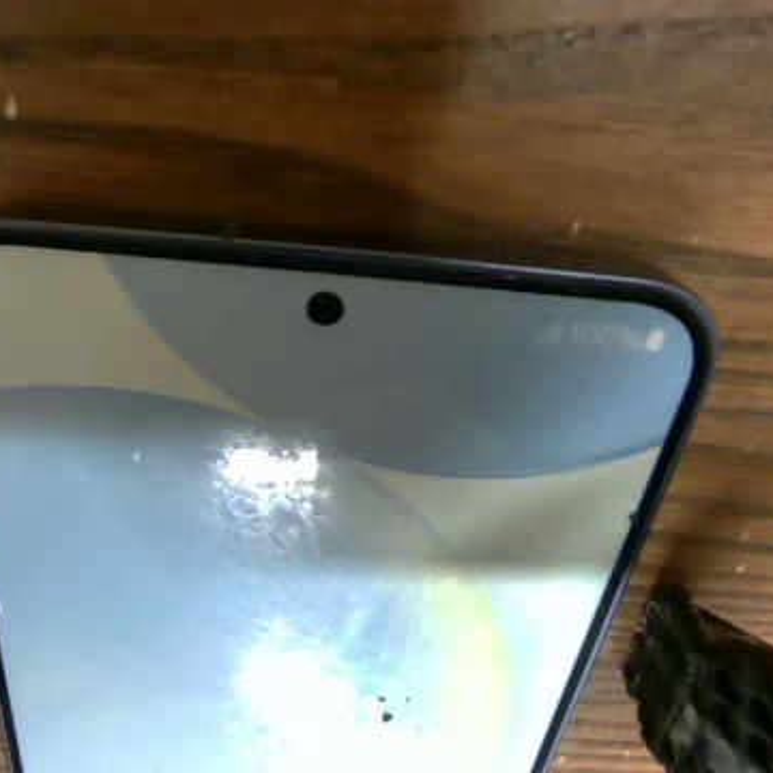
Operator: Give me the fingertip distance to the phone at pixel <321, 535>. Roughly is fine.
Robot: I'd put it at 2 cm.
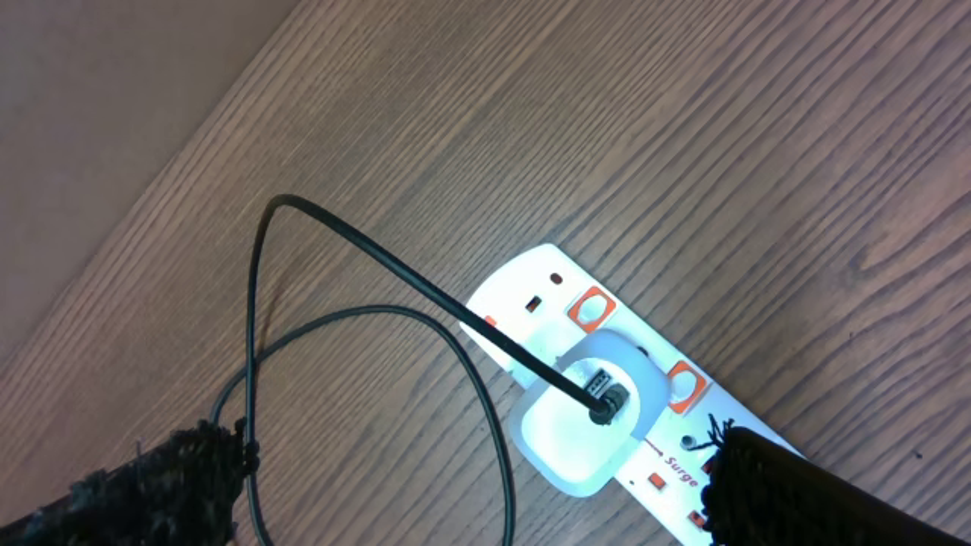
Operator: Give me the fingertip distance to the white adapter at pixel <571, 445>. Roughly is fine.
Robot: I'd put it at 12 cm.
